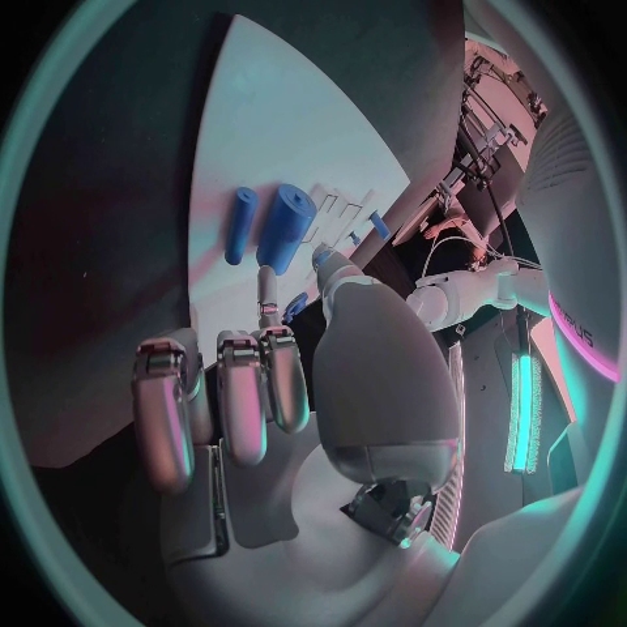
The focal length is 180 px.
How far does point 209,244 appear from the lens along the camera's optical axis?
0.371ft

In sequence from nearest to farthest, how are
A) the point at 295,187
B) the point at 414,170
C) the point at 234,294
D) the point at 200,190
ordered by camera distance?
the point at 200,190, the point at 295,187, the point at 234,294, the point at 414,170

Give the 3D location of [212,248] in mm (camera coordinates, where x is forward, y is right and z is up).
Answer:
(118, -73, 39)

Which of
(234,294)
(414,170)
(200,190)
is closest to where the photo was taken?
(200,190)

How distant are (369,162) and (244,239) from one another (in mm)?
148

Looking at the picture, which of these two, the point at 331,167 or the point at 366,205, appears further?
the point at 366,205

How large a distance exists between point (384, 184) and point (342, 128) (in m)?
0.155

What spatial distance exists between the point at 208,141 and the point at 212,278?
99 mm

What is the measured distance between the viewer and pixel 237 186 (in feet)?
0.306

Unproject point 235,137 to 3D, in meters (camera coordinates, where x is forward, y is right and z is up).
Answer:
(0.069, -0.037, 0.073)

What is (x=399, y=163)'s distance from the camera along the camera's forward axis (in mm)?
200

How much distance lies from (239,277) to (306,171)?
0.344 feet

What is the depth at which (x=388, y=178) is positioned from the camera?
21.4 cm

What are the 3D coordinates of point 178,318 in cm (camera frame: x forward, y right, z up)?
(14.5, -12.7, -0.4)

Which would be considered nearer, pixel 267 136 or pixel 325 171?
pixel 267 136

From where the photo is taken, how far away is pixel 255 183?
0.101 meters

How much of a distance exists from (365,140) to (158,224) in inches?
6.75

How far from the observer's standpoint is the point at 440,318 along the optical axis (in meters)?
0.317

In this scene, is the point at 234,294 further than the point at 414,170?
No

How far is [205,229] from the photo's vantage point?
0.329ft

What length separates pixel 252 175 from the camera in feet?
0.312

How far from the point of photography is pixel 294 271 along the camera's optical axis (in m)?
0.259

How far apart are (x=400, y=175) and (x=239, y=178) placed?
0.265 m
